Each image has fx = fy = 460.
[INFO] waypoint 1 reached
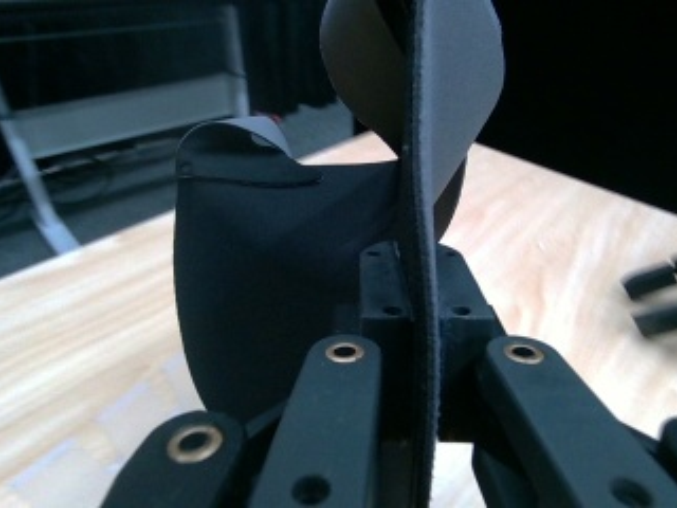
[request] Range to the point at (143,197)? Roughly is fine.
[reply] Approx. 168 cm.
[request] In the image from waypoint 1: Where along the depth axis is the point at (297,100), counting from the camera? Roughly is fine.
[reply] Approx. 231 cm.
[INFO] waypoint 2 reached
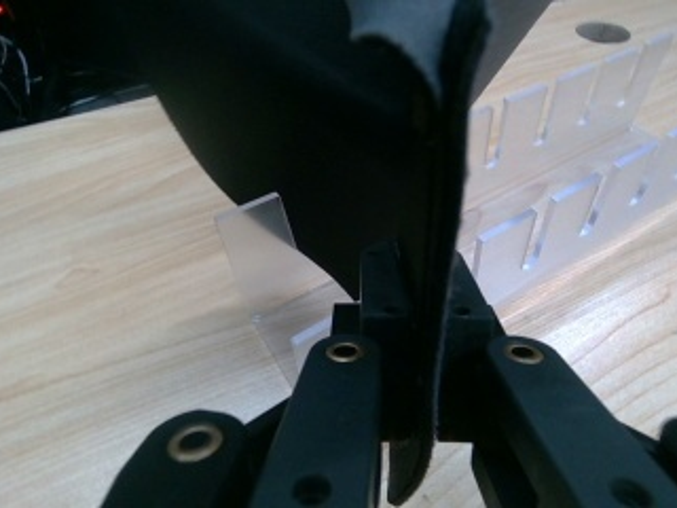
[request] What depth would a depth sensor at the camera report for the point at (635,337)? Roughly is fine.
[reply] Approx. 21 cm.
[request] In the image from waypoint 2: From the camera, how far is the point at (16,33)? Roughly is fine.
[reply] Approx. 143 cm.
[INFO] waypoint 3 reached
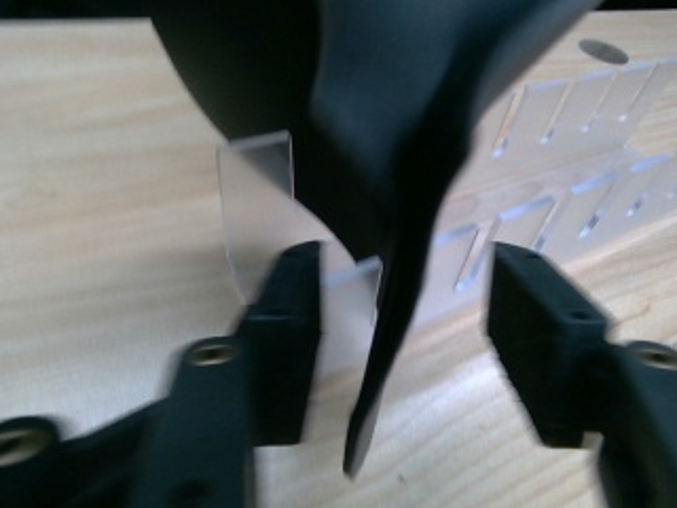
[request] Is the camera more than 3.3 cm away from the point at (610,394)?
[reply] Yes.
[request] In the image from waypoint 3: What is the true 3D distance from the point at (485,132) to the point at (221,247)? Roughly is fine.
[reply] Approx. 14 cm.
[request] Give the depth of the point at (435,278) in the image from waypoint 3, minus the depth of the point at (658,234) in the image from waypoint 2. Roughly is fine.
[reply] -8 cm.
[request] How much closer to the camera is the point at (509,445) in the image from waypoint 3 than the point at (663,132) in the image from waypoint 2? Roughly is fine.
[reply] 14 cm.
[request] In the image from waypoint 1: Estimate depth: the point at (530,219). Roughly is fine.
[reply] Approx. 50 cm.
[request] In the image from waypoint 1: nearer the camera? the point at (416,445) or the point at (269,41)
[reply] The point at (416,445).
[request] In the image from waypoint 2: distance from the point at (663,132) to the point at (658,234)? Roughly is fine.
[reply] Approx. 11 cm.
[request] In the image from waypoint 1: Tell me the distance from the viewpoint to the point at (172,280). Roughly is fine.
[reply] Approx. 41 cm.
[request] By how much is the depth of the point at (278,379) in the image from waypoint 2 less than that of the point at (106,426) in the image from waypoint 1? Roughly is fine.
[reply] 9 cm.
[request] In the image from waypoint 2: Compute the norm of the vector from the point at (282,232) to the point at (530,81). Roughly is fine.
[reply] Approx. 28 cm.
